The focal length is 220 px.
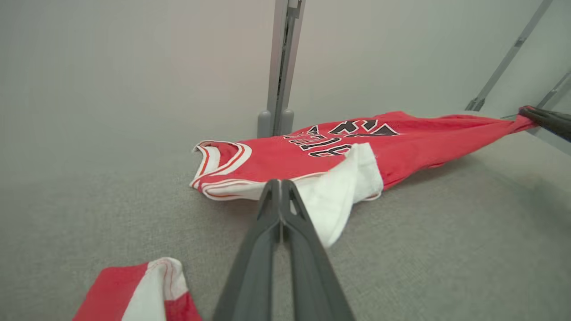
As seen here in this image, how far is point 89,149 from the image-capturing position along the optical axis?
482mm

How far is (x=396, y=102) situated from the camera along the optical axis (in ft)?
2.626

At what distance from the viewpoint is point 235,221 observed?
0.202 m

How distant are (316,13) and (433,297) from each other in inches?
22.19

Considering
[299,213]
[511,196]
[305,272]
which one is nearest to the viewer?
[305,272]

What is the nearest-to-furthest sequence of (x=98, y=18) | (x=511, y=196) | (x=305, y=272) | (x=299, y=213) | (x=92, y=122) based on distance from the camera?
(x=305, y=272) < (x=299, y=213) < (x=511, y=196) < (x=98, y=18) < (x=92, y=122)

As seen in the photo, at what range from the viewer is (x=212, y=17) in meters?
0.418

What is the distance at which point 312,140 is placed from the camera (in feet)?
1.046

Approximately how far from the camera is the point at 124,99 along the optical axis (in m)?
0.447

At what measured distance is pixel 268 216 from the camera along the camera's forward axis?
8.1cm

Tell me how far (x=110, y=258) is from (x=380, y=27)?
0.723 metres

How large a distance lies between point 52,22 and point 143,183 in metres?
0.353

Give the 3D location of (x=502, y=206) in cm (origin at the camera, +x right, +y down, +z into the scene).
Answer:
(26.9, 4.6, 26.2)

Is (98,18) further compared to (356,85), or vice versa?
(356,85)

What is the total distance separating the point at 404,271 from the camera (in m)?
0.183

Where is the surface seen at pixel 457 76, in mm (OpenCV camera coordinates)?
(669, -364, 830)

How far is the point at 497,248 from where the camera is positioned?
213 millimetres

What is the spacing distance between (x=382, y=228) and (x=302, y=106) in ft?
1.670

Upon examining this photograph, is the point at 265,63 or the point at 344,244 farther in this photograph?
the point at 265,63

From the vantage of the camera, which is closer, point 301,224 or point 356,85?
point 301,224

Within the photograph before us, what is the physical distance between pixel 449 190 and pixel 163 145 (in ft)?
1.964

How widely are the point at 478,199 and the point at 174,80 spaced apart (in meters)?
0.569

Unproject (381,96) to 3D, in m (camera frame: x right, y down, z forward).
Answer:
(0.325, -0.254, 0.748)
